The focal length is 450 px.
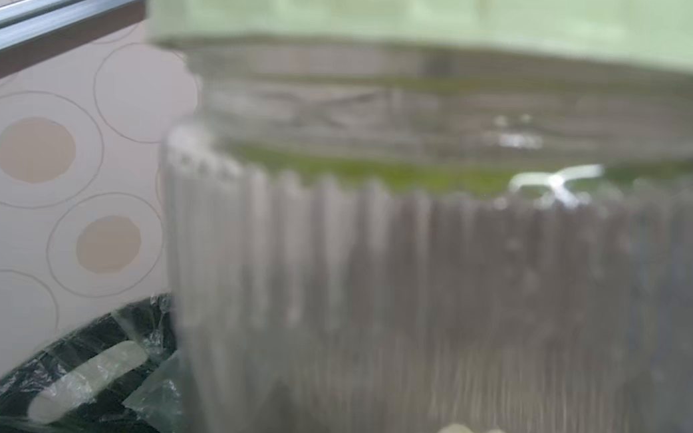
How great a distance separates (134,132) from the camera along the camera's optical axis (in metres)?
0.56

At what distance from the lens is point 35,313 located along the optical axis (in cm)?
53.4

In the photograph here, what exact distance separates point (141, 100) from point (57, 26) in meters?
0.11

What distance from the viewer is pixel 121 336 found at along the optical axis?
0.34 meters

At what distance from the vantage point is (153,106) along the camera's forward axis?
0.57m

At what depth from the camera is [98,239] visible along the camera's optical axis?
1.823ft

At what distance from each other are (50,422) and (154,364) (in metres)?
0.06

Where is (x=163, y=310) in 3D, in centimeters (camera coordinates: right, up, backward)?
(-10.6, -5.1, -32.1)

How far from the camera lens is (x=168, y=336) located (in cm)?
32.8

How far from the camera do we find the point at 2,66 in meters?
0.48

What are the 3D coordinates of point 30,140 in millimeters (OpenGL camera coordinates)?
(-292, 75, -506)

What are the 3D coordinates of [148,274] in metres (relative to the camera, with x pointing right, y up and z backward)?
(-0.214, -0.056, -0.592)

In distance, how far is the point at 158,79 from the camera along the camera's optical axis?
563mm

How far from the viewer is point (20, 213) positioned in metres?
0.51
